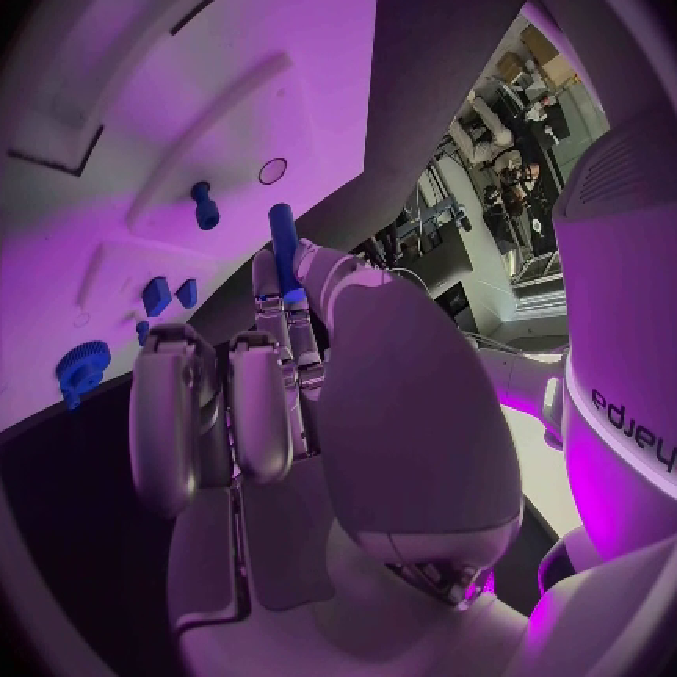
the blue stud located at (x=207, y=206)–point (x=221, y=144) distance - 0.027 m.
measured depth of the blue stud located at (x=207, y=206) - 0.093 m.
viewer distance to point (x=508, y=157) - 1.441 m.
point (x=383, y=184) depth - 0.285 m.
